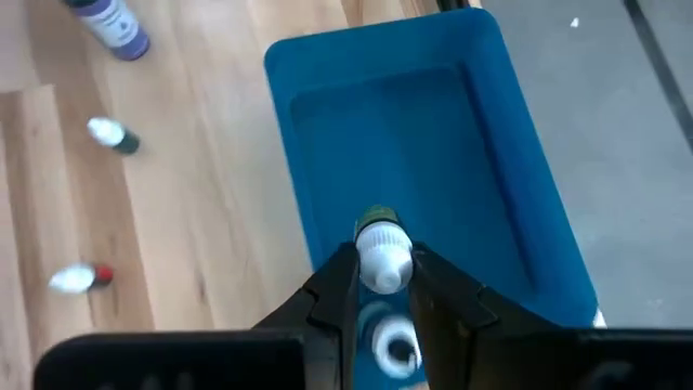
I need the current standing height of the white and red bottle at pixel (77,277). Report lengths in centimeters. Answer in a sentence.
The white and red bottle at pixel (77,277) rises 4.1 centimeters from the tabletop.
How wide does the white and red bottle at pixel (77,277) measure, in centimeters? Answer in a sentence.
The white and red bottle at pixel (77,277) is roughly 2.0 centimeters across.
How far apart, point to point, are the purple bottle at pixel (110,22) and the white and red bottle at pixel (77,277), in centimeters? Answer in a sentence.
The real-world distance between the purple bottle at pixel (110,22) and the white and red bottle at pixel (77,277) is approximately 19.3 centimeters.
